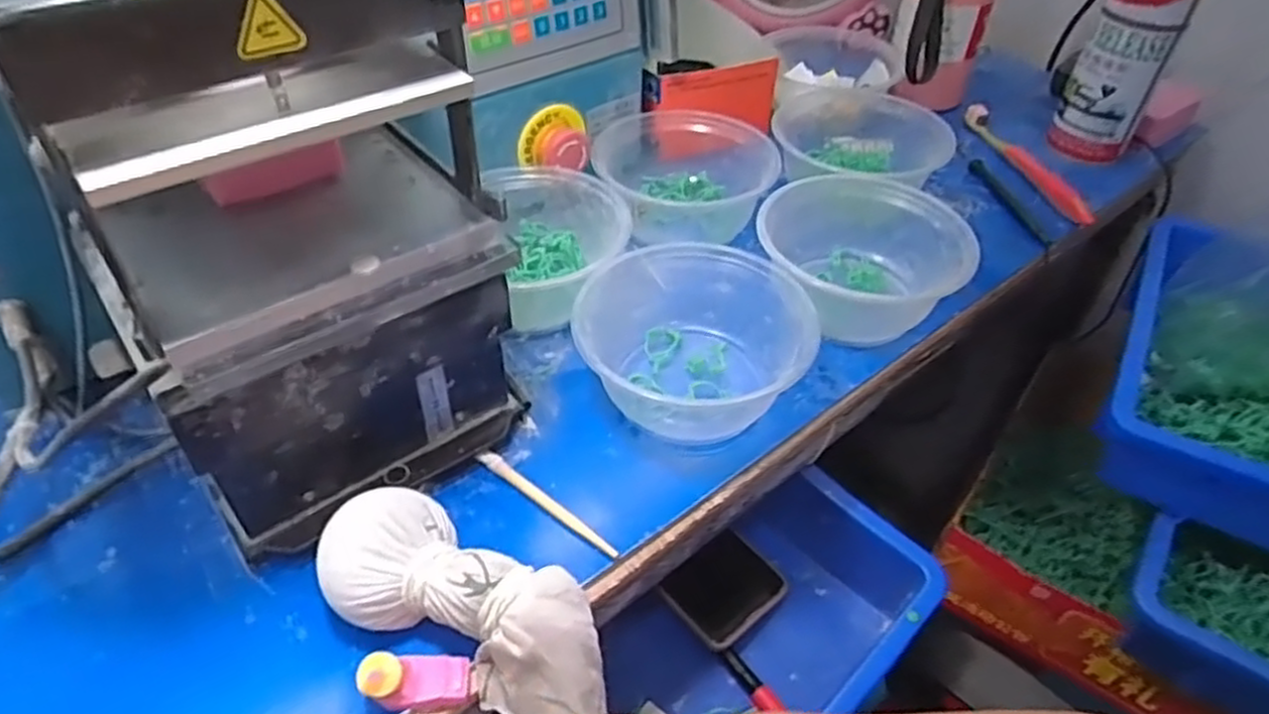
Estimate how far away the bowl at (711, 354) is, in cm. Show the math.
Opposite edges: (571, 336), (820, 336)
Real size across the view: about 15.2 cm
Size in pixels = 820 - 571 = 249 px
Focal length: about 760 px
Distance = focal length * real size / size in pixels = 760 * 15.2 / 249 = 46.4 cm
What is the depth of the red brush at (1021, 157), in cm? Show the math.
Opposite edges: (966, 108), (1092, 223)
Real size across the view: about 14.7 cm
Size in pixels = sqrt((1092 - 966)^2 + (223 - 108)^2) = 171 px
Distance = focal length * real size / size in pixels = 760 * 14.7 / 171 = 65.3 cm
